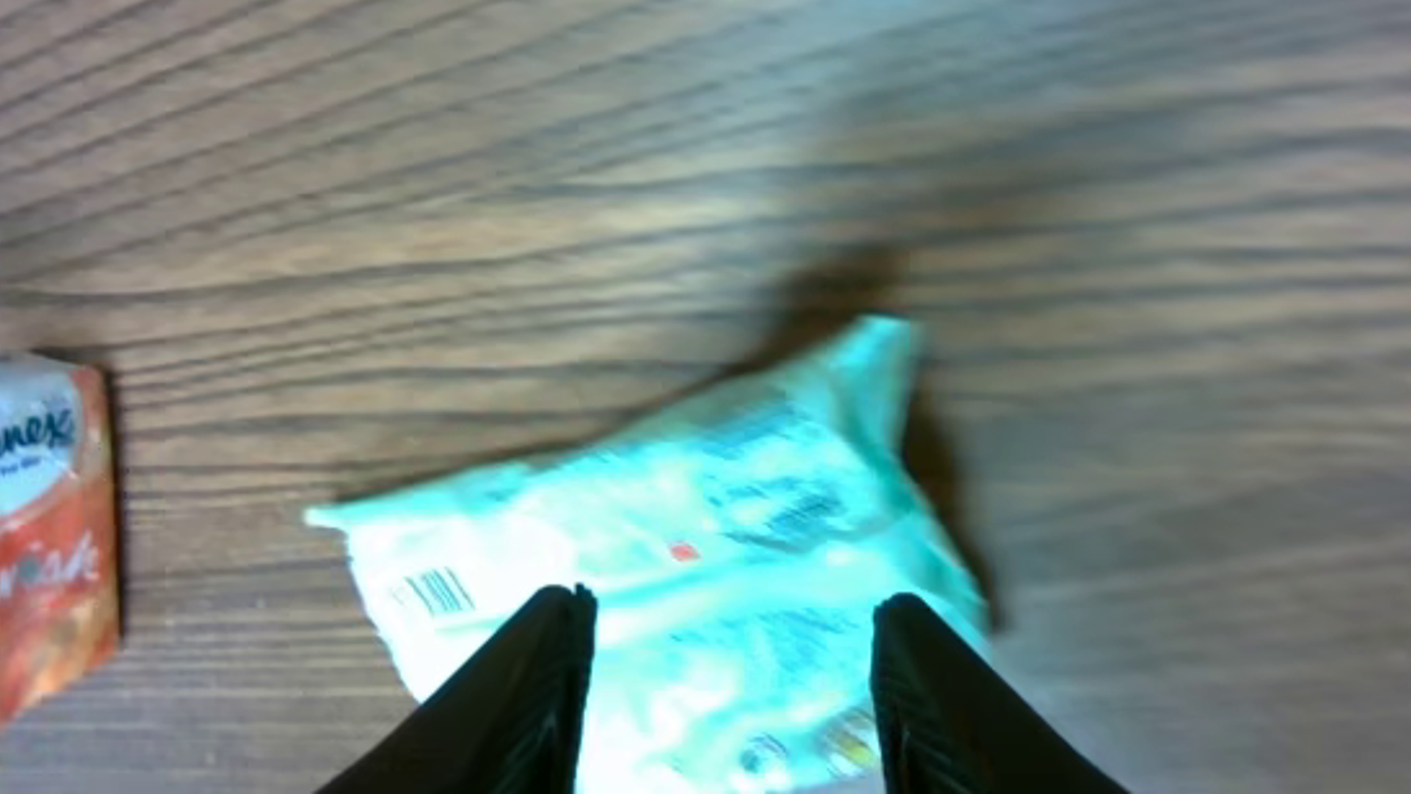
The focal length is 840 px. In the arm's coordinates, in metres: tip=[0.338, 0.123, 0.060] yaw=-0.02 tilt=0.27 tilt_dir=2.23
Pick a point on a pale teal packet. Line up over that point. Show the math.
Pale teal packet: pixel (740, 523)
Where the gripper would land: (783, 480)
Gap right in the picture ≈ -0.007 m
Gap up in the picture ≈ -0.008 m
Picture right, in the arm's axes = (cos(yaw), sin(yaw)) = (cos(-0.02), sin(-0.02)) = (1.000, -0.020)
Picture up, in the arm's axes = (-sin(yaw), cos(yaw)) = (0.020, 1.000)
Move = gap right × picture right + gap up × picture up = -0.007 × (1.000, -0.020) + (-0.008) × (0.020, 1.000) = (-0.007, -0.008) m
New position = tip + move = (0.338, 0.123) + (-0.007, -0.008) = (0.331, 0.115) m
Length of the move = √((-0.007)² + (-0.008)²) = 0.011 m
Lined up before moving (within 0.02 m)? 0.011 < 0.02, so yes
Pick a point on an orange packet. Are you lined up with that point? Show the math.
Orange packet: pixel (16, 539)
Where the gripper would land: (783, 480)
Gap right in the picture ≈ -0.160 m
Gap up in the picture ≈ -0.028 m
Picture right, in the arm's axes = (cos(yaw), sin(yaw)) = (cos(-0.02), sin(-0.02)) = (1.000, -0.020)
Picture up, in the arm's axes = (-sin(yaw), cos(yaw)) = (0.020, 1.000)
Move = gap right × picture right + gap up × picture up = -0.160 × (1.000, -0.020) + (-0.028) × (0.020, 1.000) = (-0.161, -0.025) m
New position = tip + move = (0.338, 0.123) + (-0.161, -0.025) = (0.177, 0.098) m
Length of the move = √((-0.161)² + (-0.025)²) = 0.163 m
Lined up (within 0.02 m)? 0.163 ≥ 0.02, so no
